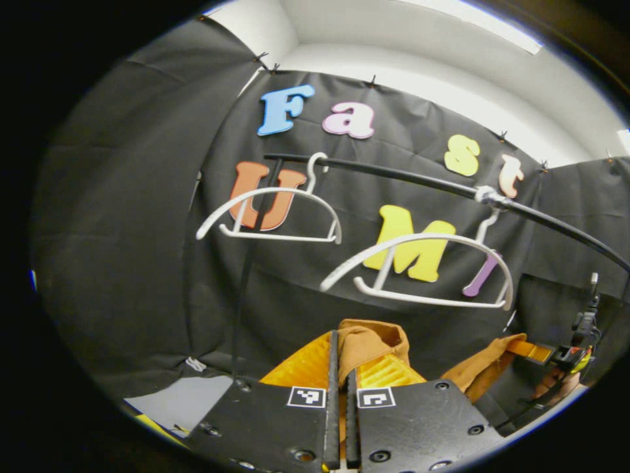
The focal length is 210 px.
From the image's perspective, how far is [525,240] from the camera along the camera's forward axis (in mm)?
617

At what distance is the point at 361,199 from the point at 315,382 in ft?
2.60

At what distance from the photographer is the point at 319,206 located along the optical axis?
0.82 meters

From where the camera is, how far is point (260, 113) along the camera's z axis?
842 millimetres

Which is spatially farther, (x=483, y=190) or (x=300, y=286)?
(x=300, y=286)

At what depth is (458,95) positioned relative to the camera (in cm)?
73.2

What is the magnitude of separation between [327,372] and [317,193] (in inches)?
31.09

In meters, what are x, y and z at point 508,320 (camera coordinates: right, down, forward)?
(0.914, 0.472, 0.603)

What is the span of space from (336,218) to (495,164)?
35.17 inches

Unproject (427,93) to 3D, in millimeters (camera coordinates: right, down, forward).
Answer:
(570, -904, 768)

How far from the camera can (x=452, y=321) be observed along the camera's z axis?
71.4 centimetres

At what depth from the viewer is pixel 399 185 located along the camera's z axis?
30.79 inches

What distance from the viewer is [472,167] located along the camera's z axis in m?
0.70

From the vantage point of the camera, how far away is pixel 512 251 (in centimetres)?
64.8

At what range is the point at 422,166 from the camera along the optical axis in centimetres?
76.0

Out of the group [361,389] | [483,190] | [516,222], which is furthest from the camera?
[516,222]

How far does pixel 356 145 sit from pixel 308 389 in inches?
36.05

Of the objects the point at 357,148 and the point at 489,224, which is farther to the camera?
the point at 357,148

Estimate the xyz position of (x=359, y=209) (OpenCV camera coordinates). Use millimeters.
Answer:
(173, -123, 808)

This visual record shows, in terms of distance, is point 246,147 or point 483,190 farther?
point 246,147

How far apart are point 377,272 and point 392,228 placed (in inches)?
8.24

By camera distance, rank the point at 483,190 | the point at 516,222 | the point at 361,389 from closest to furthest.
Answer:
the point at 361,389 → the point at 483,190 → the point at 516,222

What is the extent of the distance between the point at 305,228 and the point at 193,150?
643 millimetres
